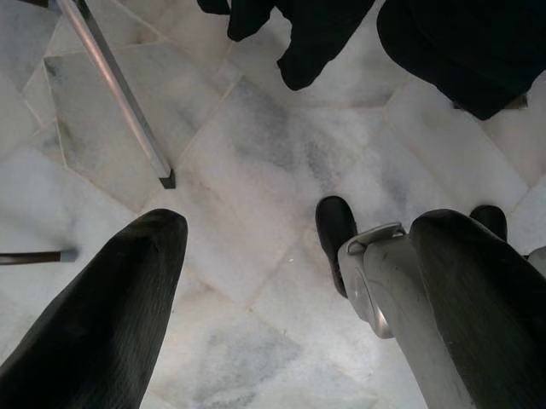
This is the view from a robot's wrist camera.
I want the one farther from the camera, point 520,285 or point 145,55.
Point 145,55.
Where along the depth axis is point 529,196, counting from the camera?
62.4 cm.
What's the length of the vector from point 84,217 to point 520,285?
70.7 cm.
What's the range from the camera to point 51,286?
64.8 cm.
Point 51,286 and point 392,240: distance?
64.5 cm.
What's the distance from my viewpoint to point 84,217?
64.2 cm.
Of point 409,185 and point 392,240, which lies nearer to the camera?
Point 392,240.
